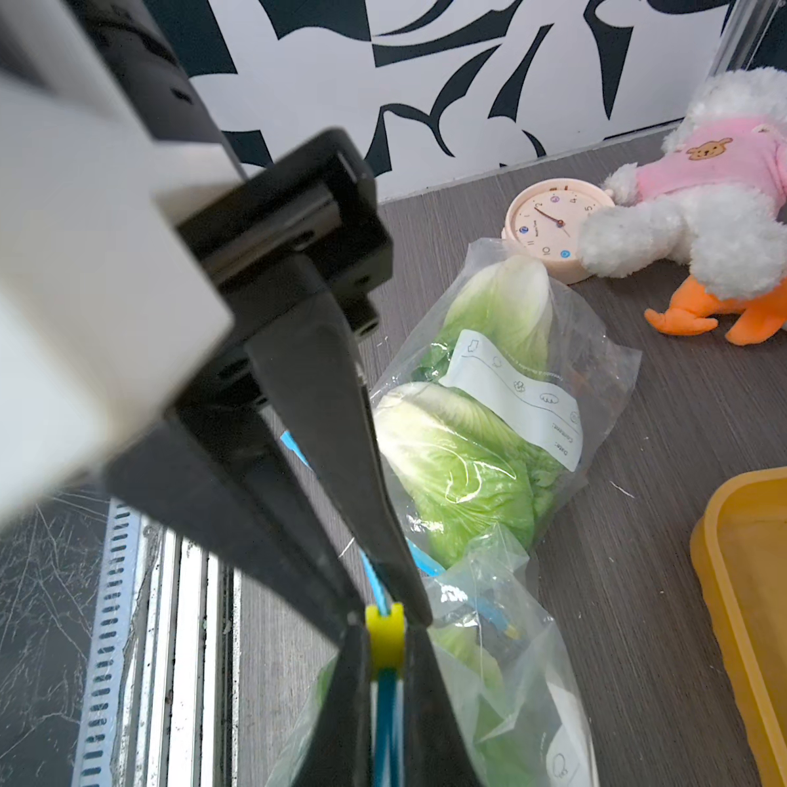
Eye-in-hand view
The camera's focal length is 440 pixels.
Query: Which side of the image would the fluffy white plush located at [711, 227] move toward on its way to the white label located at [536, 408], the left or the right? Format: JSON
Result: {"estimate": "left"}
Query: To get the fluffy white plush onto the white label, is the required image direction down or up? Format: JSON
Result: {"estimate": "down"}
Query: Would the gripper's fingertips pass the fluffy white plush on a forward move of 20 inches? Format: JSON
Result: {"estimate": true}
